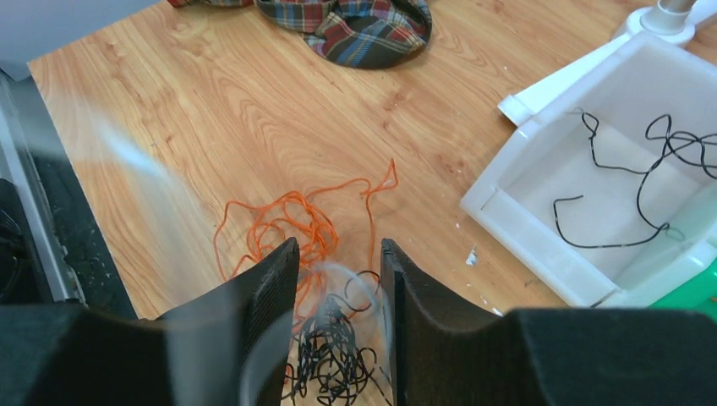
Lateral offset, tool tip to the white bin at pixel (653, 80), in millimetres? Right by 226 millimetres.
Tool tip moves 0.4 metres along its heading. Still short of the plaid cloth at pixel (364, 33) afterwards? No.
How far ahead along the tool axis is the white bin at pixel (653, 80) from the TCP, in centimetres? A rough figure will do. Roughly 16 centimetres.
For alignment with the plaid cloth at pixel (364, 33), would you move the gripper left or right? Right.
